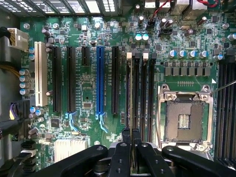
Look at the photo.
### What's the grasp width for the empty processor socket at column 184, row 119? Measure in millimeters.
48 millimetres

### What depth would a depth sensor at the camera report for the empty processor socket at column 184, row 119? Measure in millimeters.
198 millimetres

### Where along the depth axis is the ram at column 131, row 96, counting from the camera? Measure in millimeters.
197 millimetres

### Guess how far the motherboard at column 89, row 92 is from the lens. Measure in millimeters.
203 millimetres

